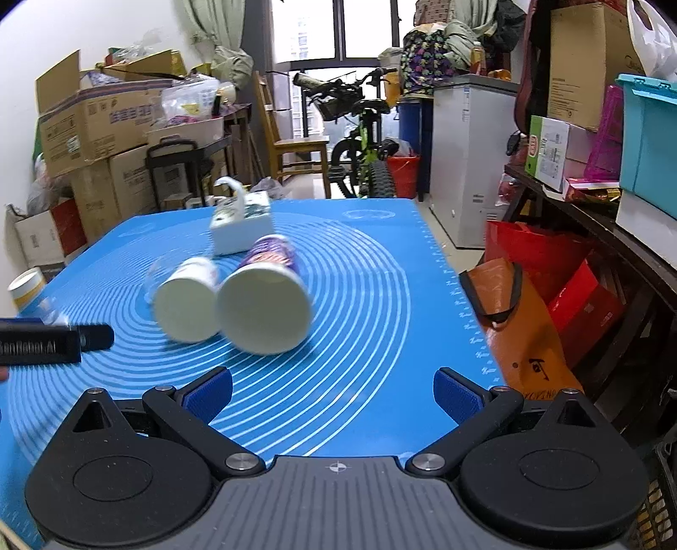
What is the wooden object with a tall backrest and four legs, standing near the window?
A wooden chair.

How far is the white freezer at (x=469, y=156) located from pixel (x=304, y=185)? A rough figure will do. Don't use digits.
one thousand four hundred eighty-three millimetres

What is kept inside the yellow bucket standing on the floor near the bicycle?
The bucket on the floor near the bicycle is red, not yellow, and its contents cannot be seen.

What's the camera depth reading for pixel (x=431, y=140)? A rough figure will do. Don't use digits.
one thousand seven hundred fifty-seven millimetres

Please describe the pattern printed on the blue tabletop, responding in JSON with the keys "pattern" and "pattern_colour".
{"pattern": "concentric curved rings", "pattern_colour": "white"}

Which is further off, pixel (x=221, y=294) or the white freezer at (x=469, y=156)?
the white freezer at (x=469, y=156)

